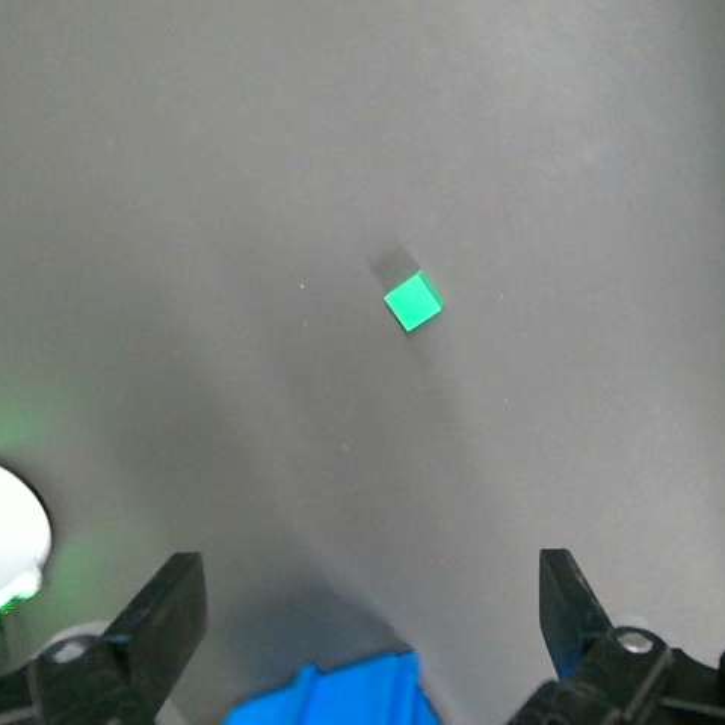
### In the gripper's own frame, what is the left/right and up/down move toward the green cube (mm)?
right 13; up 90

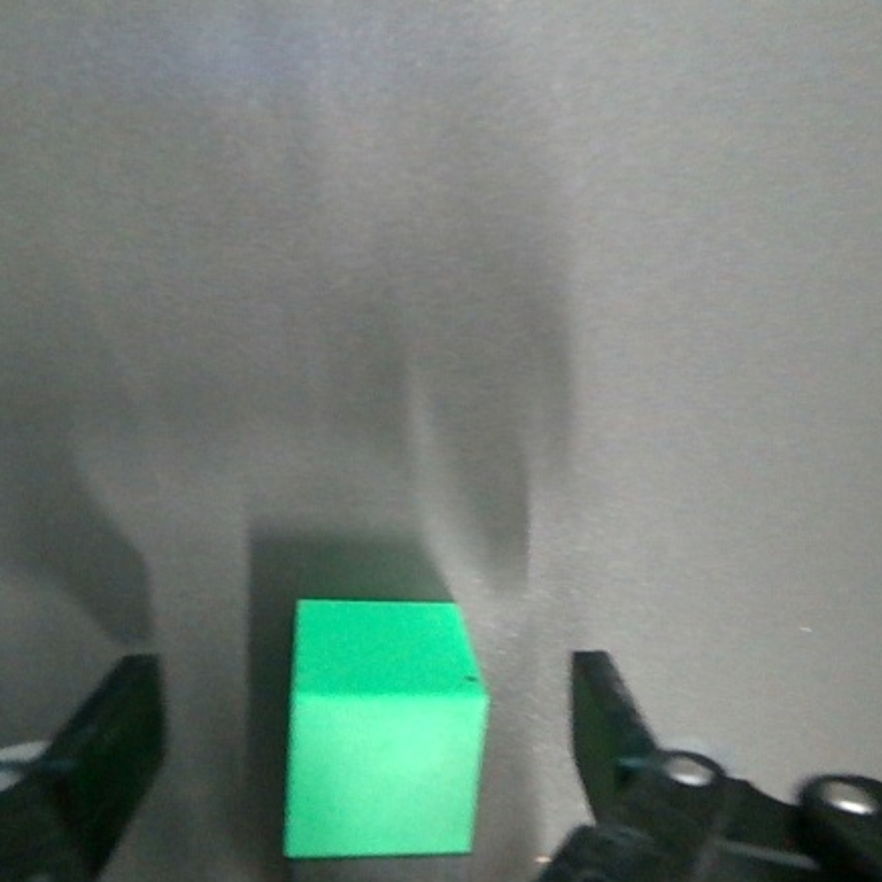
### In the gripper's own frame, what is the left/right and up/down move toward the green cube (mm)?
right 5; up 17

